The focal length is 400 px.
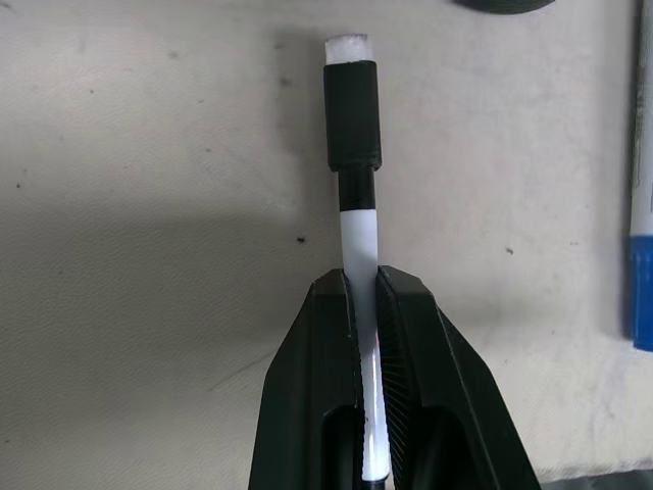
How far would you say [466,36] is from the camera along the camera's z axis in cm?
10.6

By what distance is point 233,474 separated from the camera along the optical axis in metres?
0.10

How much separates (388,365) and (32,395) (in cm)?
8.2

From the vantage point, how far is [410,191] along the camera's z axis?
0.10 meters

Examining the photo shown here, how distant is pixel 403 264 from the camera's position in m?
0.10

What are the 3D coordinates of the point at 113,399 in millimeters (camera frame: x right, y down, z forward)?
(-51, 36, 93)

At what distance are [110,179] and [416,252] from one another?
76 millimetres

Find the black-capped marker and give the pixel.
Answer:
(354, 134)

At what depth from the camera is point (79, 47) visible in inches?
3.61

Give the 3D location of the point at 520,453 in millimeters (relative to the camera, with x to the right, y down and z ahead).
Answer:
(27, 29, 57)

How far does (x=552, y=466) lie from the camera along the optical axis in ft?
0.36

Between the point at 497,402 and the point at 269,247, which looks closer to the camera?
the point at 497,402

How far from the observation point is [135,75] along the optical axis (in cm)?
9.3

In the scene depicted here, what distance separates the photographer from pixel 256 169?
3.83 inches

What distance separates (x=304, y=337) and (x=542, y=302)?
0.07m

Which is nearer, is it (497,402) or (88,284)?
(497,402)

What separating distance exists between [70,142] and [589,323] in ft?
0.46
